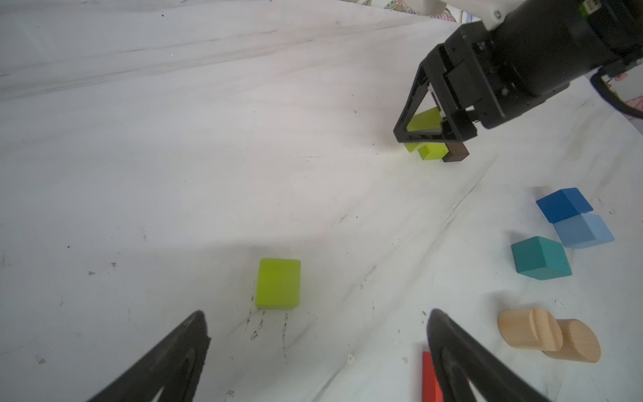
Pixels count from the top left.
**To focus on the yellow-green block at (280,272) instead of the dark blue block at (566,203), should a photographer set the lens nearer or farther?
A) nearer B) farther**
A) nearer

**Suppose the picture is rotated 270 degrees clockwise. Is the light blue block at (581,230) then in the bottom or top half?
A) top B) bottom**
A) top

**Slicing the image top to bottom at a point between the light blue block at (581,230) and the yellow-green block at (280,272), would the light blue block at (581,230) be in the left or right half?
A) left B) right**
B) right

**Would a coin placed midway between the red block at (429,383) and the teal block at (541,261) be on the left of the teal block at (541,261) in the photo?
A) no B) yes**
B) yes

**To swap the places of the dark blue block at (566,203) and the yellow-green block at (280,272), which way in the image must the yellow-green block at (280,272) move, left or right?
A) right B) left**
A) right

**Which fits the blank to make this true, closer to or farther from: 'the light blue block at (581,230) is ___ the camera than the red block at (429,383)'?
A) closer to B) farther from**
B) farther from

